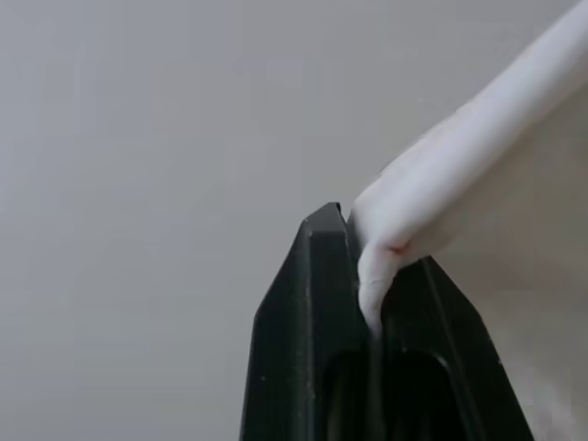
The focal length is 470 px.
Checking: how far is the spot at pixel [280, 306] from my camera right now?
6.8 centimeters.
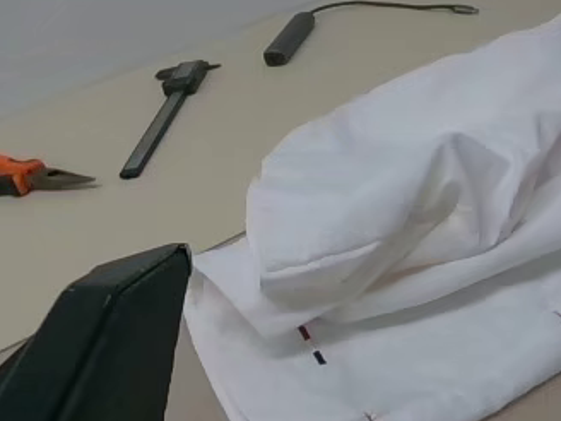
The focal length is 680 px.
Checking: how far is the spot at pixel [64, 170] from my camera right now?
54.2 centimeters.
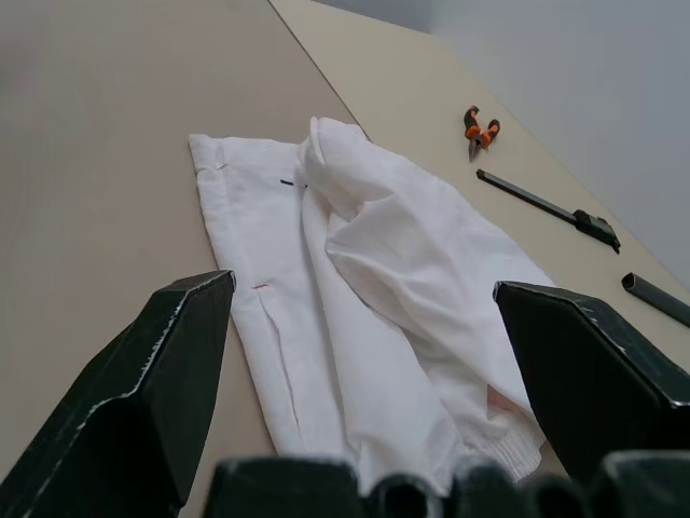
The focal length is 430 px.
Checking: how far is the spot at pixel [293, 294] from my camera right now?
27.3 centimeters.
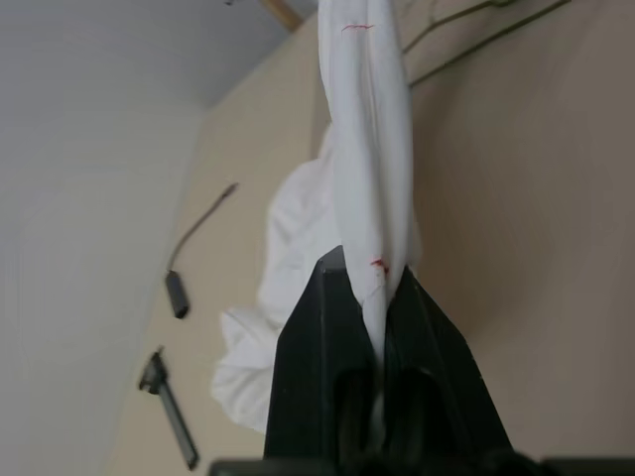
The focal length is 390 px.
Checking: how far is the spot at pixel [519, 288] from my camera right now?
24.1 centimeters.
